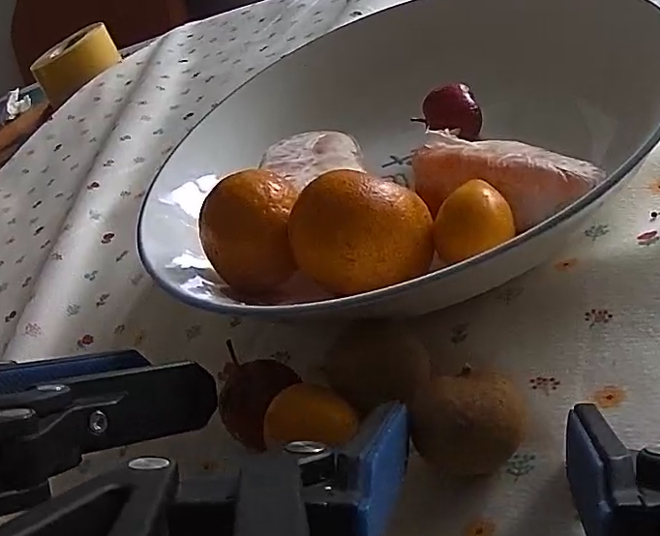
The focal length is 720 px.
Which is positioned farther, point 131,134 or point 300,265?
point 131,134

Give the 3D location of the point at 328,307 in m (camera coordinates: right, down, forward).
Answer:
(0.000, 0.010, 0.178)

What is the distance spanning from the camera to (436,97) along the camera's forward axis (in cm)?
26.3

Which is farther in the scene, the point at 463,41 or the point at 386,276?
the point at 463,41

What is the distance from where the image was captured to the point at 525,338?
0.19 meters

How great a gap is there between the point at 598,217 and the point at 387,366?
0.09 m

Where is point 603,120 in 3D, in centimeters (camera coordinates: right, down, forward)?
(9.3, -5.1, 23.2)

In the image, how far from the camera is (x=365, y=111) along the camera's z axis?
0.32 m

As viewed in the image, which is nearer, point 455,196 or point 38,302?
point 455,196

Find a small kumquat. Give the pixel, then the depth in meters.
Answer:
[473,222], 0.195 meters

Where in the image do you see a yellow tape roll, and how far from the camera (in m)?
[77,59], 0.587 m

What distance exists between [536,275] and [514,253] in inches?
1.55

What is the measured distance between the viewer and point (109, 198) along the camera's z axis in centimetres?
38.1

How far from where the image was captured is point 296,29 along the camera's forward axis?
1.619ft

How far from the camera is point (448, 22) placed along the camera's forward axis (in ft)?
1.02

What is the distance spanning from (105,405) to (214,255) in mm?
78

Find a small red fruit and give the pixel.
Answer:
[452,109]

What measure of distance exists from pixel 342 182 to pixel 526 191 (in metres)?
0.05

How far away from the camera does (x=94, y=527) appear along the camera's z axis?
85 mm

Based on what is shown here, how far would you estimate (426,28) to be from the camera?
31.4 centimetres

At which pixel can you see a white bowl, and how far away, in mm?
(562,31), 269 mm
